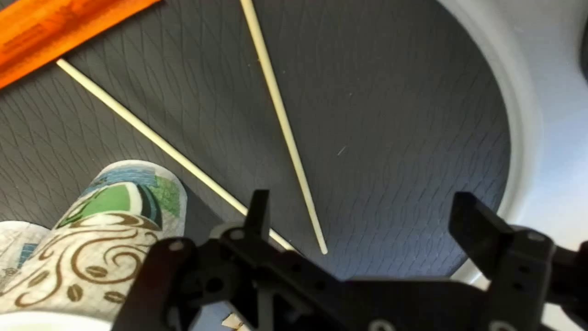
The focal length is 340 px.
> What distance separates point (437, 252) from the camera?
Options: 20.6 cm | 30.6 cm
30.6 cm
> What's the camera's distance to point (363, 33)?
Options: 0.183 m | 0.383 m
0.183 m
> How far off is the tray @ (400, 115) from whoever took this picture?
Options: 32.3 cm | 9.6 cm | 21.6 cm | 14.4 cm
21.6 cm
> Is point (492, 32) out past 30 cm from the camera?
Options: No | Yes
No
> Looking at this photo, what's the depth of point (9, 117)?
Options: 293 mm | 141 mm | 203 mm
203 mm
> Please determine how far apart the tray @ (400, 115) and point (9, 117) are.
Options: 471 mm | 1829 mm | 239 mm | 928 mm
239 mm
